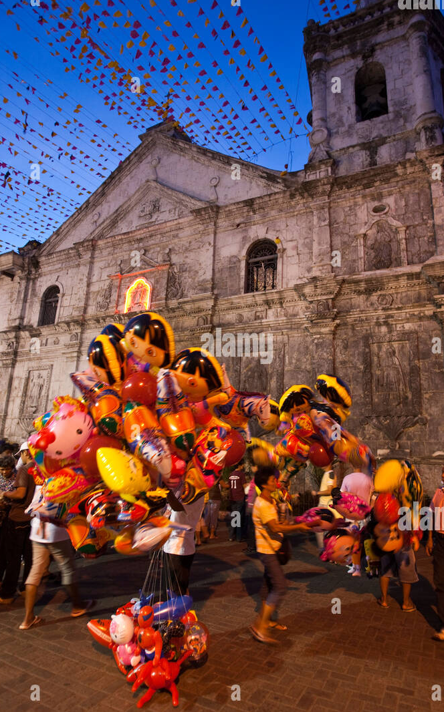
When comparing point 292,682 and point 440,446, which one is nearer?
point 292,682

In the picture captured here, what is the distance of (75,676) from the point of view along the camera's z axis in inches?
130

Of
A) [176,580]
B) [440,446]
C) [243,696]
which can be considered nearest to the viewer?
[243,696]

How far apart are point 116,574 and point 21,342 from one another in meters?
16.0

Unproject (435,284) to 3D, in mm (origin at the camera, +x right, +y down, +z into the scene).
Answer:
(5781, -1930, 10675)

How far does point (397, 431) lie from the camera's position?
10297mm

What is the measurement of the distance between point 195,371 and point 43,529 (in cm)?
250

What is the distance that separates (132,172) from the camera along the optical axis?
1842cm

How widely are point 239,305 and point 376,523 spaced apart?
32.6 feet

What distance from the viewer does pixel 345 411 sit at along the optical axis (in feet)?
17.9

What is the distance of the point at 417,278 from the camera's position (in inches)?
433

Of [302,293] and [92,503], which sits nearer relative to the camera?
[92,503]

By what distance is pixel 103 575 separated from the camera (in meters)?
6.30

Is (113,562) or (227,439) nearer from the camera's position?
(227,439)

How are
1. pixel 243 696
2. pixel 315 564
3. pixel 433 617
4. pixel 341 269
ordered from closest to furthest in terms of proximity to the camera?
pixel 243 696 → pixel 433 617 → pixel 315 564 → pixel 341 269

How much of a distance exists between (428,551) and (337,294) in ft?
28.0

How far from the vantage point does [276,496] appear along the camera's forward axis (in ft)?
14.1

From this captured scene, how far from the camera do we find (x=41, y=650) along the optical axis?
12.4 ft

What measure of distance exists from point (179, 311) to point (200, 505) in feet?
36.5

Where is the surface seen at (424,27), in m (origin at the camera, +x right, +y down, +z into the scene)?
(6.36, -10.28, 12.85)

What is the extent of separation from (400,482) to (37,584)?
4190 mm

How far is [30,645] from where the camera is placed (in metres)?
3.88

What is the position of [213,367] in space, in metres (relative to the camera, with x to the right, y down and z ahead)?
(-0.08, 0.12, 3.82)
